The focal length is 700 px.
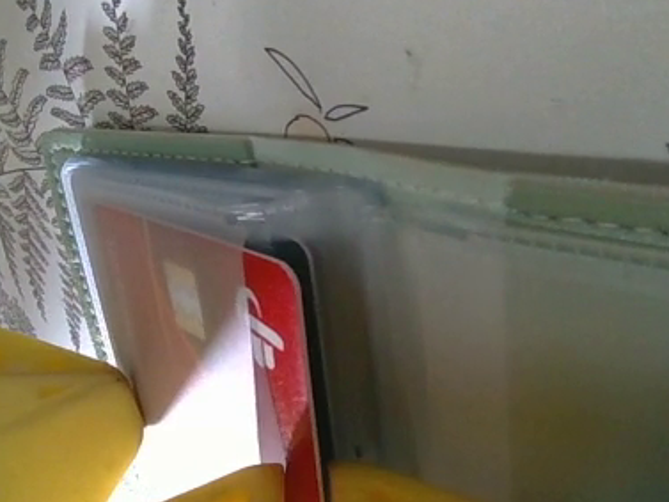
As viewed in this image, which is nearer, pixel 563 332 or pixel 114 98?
pixel 563 332

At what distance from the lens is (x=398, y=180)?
0.084 m

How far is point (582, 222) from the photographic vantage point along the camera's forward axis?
2.77 inches

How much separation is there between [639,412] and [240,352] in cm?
5.2

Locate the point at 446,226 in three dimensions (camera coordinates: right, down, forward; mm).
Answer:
(13, -3, 81)

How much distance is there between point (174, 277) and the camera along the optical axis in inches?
4.18

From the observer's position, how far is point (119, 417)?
12.6cm

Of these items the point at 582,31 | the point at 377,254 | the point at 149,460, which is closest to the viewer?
the point at 582,31

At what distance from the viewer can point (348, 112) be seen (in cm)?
8.7

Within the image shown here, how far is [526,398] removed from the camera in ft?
0.269

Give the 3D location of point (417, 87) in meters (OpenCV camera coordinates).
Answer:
(0.009, -0.019, 0.079)

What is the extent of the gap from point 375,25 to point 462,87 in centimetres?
1.3

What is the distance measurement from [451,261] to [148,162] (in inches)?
2.43

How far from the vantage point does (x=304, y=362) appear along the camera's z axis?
84mm

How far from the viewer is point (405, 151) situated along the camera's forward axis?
83 mm

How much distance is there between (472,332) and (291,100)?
0.126ft

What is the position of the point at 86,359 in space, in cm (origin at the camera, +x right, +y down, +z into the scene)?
(-4.8, 2.1, 13.1)

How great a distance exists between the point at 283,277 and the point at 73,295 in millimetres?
104

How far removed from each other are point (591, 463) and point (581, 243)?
26 millimetres

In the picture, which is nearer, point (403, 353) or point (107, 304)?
point (403, 353)

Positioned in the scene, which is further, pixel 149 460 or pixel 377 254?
pixel 149 460

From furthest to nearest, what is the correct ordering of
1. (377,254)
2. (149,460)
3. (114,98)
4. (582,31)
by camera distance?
1. (149,460)
2. (114,98)
3. (377,254)
4. (582,31)

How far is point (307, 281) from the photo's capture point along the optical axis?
8.2 centimetres
